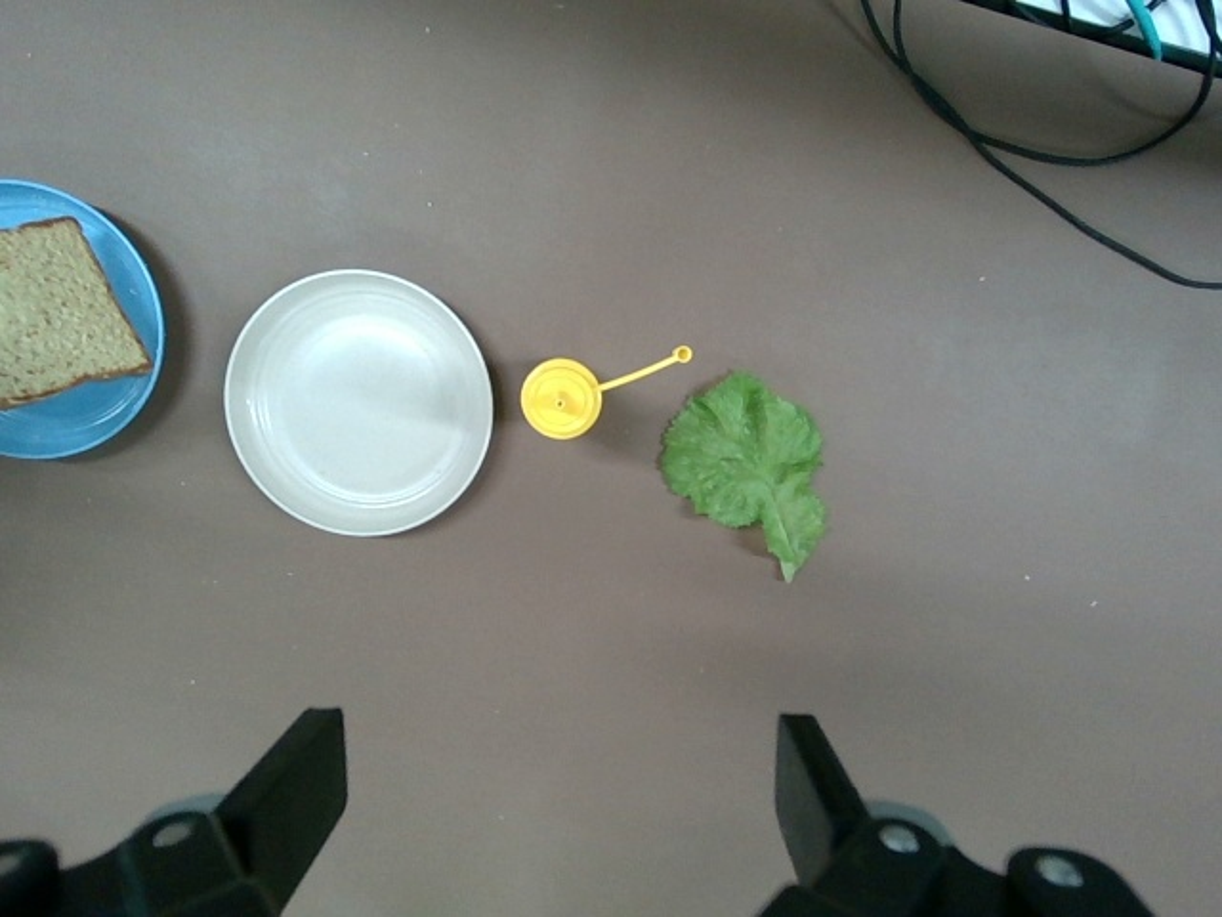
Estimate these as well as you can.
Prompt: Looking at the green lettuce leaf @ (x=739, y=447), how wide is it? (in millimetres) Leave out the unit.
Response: 144

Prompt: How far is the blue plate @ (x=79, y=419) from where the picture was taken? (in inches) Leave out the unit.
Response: 21.9

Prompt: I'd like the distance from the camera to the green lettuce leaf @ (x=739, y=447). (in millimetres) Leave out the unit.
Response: 577

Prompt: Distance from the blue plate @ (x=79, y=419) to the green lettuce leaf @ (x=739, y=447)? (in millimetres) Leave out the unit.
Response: 506

